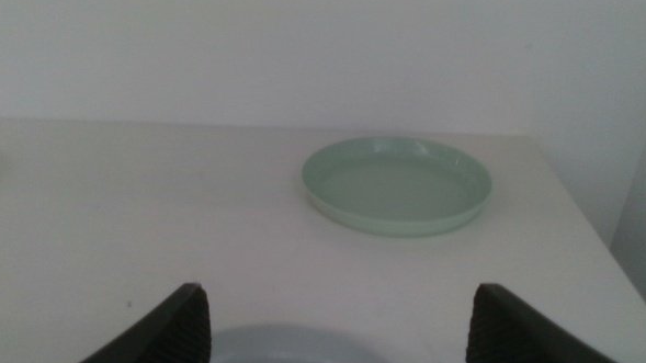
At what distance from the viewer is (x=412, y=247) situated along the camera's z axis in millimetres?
415

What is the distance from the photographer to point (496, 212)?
47.0cm

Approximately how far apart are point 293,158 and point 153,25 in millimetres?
234

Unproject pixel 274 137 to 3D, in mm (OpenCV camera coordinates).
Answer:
(-60, -54, 613)

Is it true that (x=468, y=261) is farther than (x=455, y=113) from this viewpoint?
No

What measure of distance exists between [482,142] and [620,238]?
0.243 meters

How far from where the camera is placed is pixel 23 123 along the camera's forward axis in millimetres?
637

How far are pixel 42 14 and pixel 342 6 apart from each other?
36.1cm

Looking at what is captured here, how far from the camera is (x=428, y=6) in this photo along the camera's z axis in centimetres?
57.5

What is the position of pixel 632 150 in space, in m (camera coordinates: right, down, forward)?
(0.389, -0.039, 0.639)

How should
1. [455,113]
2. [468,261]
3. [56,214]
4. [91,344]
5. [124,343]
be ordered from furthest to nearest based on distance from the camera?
[455,113] → [56,214] → [468,261] → [91,344] → [124,343]

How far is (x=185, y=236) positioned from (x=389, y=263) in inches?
6.79

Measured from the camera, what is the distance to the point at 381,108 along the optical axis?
0.629m

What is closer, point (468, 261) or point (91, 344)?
point (91, 344)

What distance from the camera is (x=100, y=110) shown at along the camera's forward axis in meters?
0.644

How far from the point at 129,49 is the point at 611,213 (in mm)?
660

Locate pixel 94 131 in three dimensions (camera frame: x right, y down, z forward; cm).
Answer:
(-28.6, -6.3, 61.7)

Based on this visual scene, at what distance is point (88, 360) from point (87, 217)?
398 millimetres

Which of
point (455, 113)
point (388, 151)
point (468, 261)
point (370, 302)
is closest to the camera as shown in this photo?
point (370, 302)

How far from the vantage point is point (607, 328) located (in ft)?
1.107

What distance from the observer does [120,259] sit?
0.388 metres

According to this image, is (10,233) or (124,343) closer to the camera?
(124,343)

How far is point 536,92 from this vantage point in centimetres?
61.4
